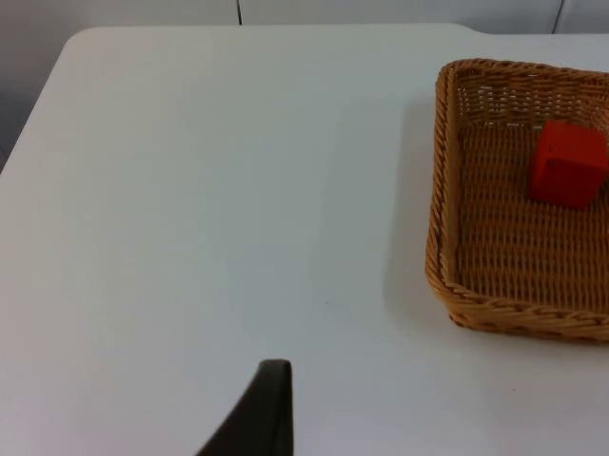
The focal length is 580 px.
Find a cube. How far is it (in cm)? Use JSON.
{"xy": [569, 163], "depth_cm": 48.3}
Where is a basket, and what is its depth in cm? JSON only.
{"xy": [441, 237], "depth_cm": 43.4}
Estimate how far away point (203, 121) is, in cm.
63.0
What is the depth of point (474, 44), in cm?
71.7
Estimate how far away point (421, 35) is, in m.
0.732
